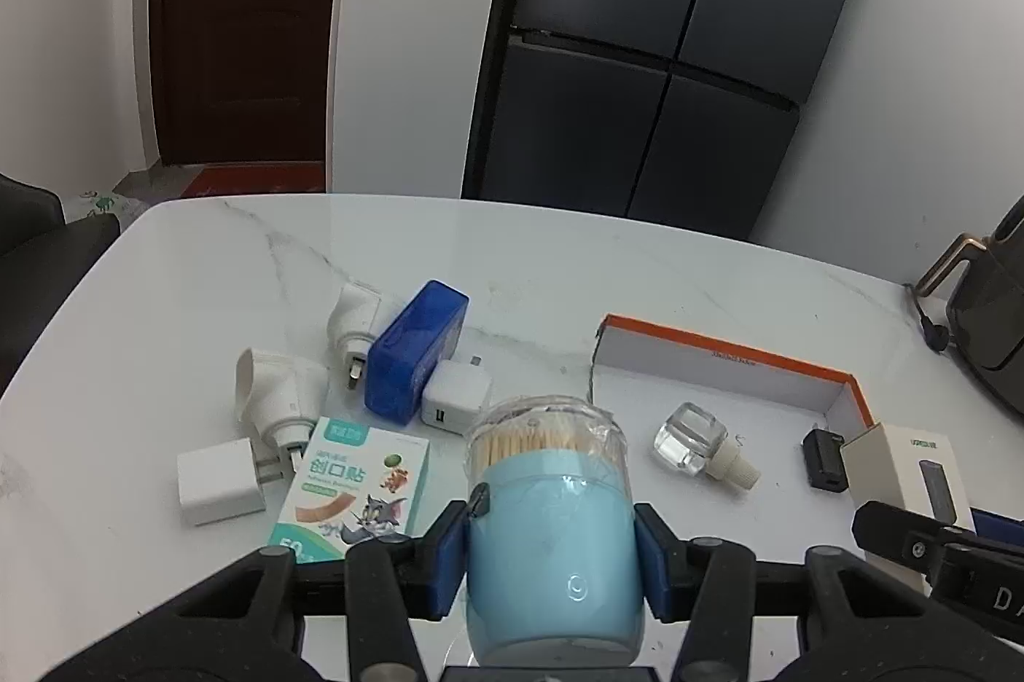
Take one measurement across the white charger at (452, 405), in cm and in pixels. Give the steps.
True span ≈ 4.8 cm
Opposite edges: (446, 430), (465, 362)
Span in the image = √((465 - 446)² + (430 - 362)²) = 71 px
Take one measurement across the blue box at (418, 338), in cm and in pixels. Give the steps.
True span ≈ 10.0 cm
Opposite edges: (373, 412), (450, 287)
Span in the image = √((450 - 373)² + (412 - 287)²) = 147 px
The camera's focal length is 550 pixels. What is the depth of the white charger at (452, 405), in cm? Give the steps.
Distance = focal length · true span / span in the image = 550 · 4.8 / 71 = 37.2 cm
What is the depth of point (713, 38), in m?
1.089
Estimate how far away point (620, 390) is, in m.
0.415
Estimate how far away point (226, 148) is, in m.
1.862
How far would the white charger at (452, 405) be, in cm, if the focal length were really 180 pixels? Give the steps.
Distance = focal length · true span / span in the image = 180 · 4.8 / 71 = 12.2 cm
